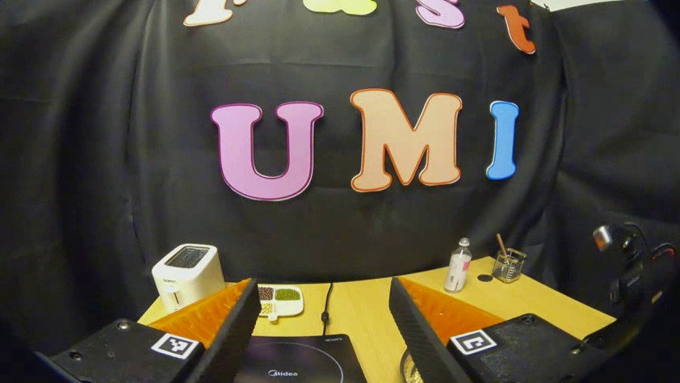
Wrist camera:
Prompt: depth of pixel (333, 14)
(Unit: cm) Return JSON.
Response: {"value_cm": 58.1}

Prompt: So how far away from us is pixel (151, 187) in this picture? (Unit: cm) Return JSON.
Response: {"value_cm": 60.3}

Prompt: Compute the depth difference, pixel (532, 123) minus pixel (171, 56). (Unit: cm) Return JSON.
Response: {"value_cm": 18.2}

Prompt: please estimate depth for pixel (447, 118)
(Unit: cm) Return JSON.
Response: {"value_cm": 66.9}

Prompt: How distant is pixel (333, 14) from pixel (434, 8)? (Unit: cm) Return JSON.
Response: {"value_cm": 35.6}

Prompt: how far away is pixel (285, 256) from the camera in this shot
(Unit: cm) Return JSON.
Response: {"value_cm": 71.7}

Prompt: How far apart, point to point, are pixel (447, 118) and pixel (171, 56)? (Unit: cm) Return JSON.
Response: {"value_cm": 84.8}

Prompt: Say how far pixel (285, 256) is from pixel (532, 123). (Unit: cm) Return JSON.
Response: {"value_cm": 99.8}

